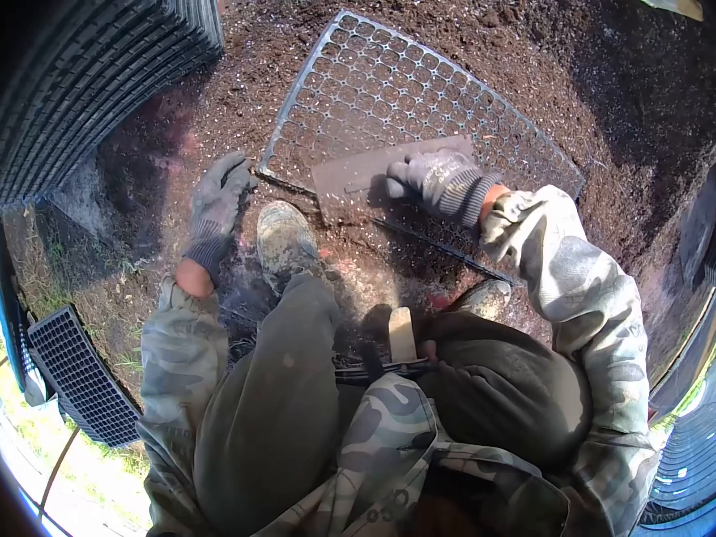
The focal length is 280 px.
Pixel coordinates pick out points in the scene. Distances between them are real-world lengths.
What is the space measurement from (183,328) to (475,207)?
0.339 metres

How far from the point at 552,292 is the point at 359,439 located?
21.6 centimetres

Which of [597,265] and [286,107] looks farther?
[286,107]

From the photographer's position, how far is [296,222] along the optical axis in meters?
0.399

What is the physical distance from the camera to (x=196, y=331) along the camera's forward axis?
0.275 meters

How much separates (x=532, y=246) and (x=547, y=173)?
0.265m

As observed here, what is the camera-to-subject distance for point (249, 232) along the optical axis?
440mm

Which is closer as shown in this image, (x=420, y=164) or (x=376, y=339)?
(x=420, y=164)

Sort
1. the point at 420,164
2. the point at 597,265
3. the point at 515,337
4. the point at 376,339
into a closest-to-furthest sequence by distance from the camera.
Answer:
the point at 597,265
the point at 515,337
the point at 420,164
the point at 376,339

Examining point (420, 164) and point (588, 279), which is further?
point (420, 164)

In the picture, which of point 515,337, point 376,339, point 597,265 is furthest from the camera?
point 376,339

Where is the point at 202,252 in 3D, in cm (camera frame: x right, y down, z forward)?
(-17.5, -1.7, 27.4)

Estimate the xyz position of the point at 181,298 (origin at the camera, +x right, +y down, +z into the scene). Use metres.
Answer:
(-0.193, 0.032, 0.255)

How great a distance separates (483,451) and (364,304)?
0.389 metres

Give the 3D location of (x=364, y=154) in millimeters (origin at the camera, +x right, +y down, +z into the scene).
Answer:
(7, -157, 357)

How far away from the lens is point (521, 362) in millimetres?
209

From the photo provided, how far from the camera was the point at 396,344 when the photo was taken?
414mm

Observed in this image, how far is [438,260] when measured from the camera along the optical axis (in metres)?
0.461

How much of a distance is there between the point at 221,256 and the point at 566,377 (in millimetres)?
383

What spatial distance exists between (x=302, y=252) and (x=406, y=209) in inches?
6.64

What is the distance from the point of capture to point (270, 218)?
1.277 feet

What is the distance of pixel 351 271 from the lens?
488mm

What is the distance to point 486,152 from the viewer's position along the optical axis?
0.362 m
